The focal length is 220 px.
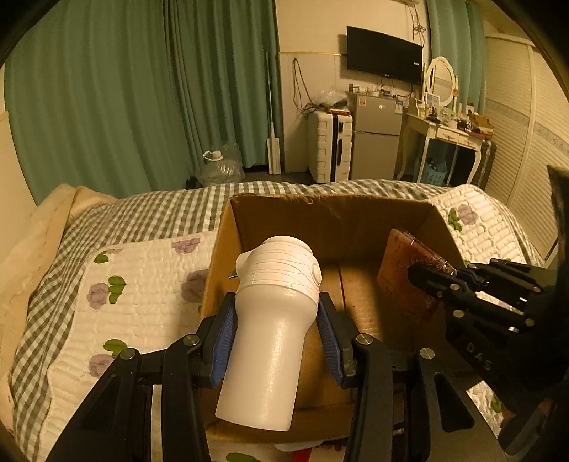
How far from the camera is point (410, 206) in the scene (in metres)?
0.196

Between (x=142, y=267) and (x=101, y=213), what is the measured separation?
288 mm

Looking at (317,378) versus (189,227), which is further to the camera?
(189,227)

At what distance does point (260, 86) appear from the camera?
1560 mm

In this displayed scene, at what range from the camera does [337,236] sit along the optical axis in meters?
0.231

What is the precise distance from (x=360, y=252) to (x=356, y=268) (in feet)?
0.081

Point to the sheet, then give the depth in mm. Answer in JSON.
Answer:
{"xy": [156, 213], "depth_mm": 362}

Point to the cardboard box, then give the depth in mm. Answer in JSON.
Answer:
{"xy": [330, 217], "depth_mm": 209}

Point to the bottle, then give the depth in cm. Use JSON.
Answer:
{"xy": [274, 319], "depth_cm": 9.0}

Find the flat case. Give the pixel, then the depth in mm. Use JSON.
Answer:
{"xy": [393, 264], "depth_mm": 175}

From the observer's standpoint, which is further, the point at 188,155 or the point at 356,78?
the point at 188,155

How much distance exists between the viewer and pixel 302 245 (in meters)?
0.118

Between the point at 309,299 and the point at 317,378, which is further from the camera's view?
the point at 317,378

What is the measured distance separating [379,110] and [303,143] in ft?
2.590

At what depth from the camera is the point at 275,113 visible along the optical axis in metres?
1.709

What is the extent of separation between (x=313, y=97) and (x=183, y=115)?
3.873 ft

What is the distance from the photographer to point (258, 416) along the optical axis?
0.064 metres

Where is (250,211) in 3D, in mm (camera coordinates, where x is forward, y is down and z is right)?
(198, -29, -24)

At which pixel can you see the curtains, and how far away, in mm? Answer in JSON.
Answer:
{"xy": [142, 88], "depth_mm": 1001}

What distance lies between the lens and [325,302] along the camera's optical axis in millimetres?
105

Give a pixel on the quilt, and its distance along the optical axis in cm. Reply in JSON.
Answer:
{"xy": [142, 305], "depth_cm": 23.1}

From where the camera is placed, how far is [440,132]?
3.912 feet

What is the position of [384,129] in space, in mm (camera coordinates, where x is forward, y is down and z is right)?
(1367, -870, 828)
